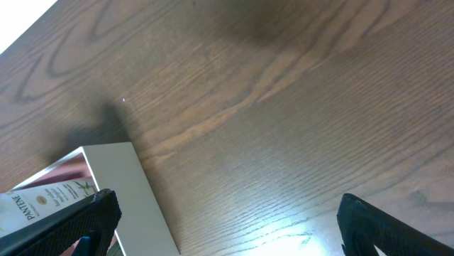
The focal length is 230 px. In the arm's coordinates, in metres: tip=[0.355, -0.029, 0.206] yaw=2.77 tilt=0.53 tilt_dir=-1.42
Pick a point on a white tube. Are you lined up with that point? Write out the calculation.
White tube: at (30, 203)
Going straight down, the gripper lands at: (271, 158)
Offset right in the image ≈ -0.231 m
Offset up in the image ≈ -0.043 m
Image right, in the arm's axes = (cos(yaw), sin(yaw)) = (cos(2.77), sin(2.77)) = (-0.932, 0.363)
Image up, in the arm's axes = (-sin(yaw), cos(yaw)) = (-0.363, -0.932)
Move = offset right × image right + offset up × image up = -0.231 × (-0.932, 0.363) + (-0.043) × (-0.363, -0.932) = (0.231, -0.044) m
New position = tip + move = (0.355, -0.029) + (0.231, -0.044) = (0.586, -0.073) m
Distance to move = √(0.231² + (-0.044)²) = 0.235 m
Lined up (within 0.02 m)? 0.235 ≥ 0.02, so no
